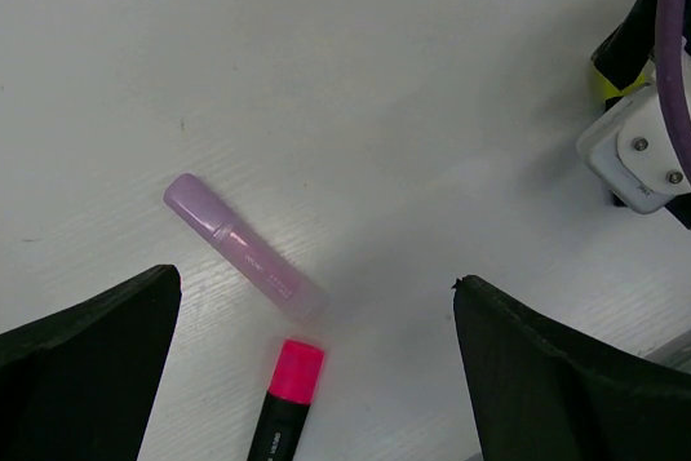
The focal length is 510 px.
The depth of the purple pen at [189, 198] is 303 millimetres.
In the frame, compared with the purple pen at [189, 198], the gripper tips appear lower.
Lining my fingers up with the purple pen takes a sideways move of 82 millimetres left.
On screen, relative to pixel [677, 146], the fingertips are lower.
